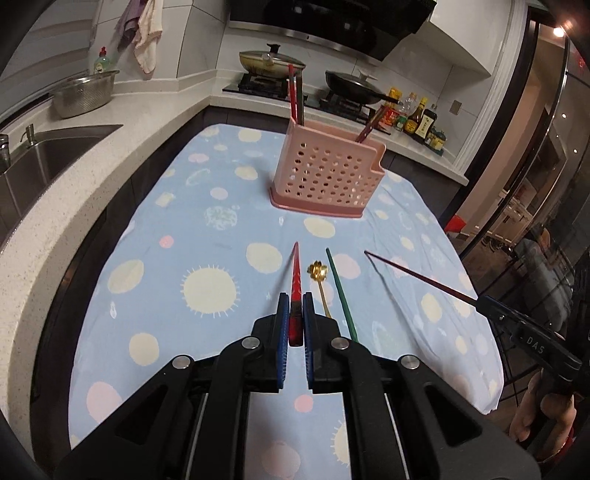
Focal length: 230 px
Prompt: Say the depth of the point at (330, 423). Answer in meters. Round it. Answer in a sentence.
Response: In camera coordinates, the point at (330, 423) has a depth of 0.17 m.

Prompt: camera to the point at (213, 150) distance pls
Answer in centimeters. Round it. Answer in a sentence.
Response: The z-distance from the camera to the point at (213, 150) is 46 cm.

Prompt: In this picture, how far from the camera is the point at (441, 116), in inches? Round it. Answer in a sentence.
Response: The point at (441, 116) sits 45 in from the camera.

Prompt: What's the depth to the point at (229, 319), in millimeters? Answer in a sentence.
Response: The distance between the lens and the point at (229, 319) is 226 mm.

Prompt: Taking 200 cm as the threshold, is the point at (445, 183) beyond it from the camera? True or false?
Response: False.

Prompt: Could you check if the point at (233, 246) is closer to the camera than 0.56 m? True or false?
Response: True.

